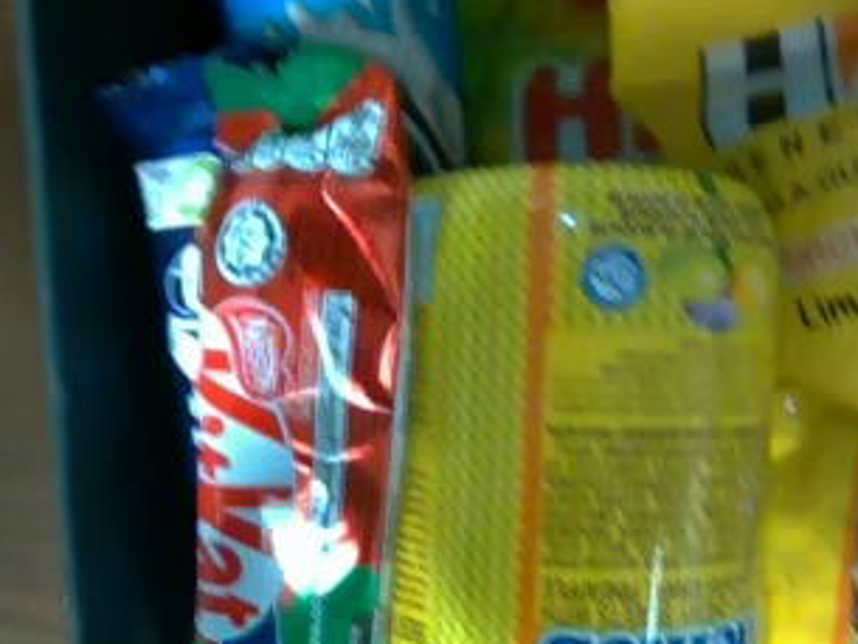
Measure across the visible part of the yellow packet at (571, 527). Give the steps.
True size ≈ 4.5 cm
Edge pixels: (399, 519), (756, 536)
Size in the image = sqrt((756 - 399)^2 + (536 - 519)^2) = 357 px
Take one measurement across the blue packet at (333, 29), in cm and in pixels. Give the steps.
True size ≈ 3.9 cm
Edge pixels: (226, 25), (457, 35)
Size in the image = sqrt((457 - 226)^2 + (35 - 25)^2) = 231 px
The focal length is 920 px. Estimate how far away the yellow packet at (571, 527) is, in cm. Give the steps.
Distance = focal length * true size / size in the image = 920 * 4.5 / 357 = 11.6 cm
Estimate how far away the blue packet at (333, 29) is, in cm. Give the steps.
Distance = focal length * true size / size in the image = 920 * 3.9 / 231 = 15.5 cm
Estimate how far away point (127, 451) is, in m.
0.14
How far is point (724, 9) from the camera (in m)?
0.14
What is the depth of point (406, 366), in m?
0.12
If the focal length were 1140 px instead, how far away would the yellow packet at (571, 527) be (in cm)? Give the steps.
Distance = focal length * true size / size in the image = 1140 * 4.5 / 357 = 14.4 cm
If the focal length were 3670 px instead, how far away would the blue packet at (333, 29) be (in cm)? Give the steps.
Distance = focal length * true size / size in the image = 3670 * 3.9 / 231 = 62.0 cm
